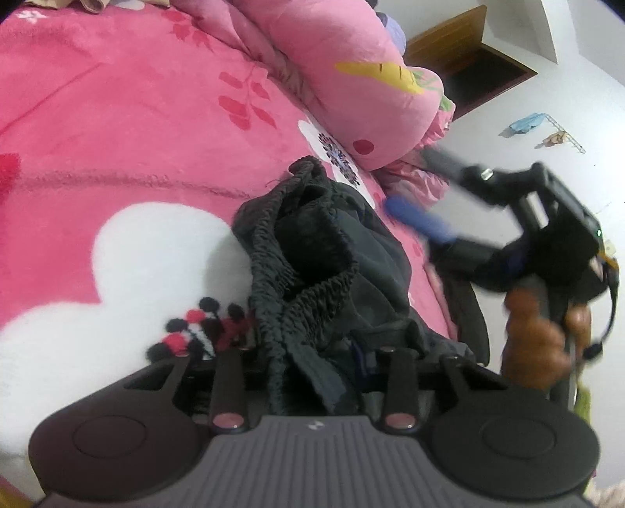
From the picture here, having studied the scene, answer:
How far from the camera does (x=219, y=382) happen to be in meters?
0.077

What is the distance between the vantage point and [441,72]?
1.841 m

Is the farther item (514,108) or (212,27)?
(514,108)

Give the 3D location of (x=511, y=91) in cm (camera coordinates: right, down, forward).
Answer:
(139.6, -125.9, 144.8)

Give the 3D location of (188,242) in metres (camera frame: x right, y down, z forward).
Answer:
(-0.071, -0.014, 0.154)

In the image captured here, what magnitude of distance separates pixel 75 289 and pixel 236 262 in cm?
10.0

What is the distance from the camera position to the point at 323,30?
396 millimetres

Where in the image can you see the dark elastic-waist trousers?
(312, 266)

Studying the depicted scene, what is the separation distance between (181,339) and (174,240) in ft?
0.187

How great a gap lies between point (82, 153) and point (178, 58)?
0.231 metres

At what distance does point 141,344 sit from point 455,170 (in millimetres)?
214

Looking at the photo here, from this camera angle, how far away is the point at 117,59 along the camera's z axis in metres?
0.162

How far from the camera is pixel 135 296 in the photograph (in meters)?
0.111

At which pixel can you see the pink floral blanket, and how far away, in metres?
(116, 117), 0.147 metres

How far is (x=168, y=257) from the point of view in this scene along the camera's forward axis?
0.137 m

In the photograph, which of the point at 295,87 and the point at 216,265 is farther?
the point at 295,87

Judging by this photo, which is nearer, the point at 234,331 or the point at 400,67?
the point at 234,331

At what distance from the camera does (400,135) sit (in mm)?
586

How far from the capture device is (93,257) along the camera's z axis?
0.102 meters
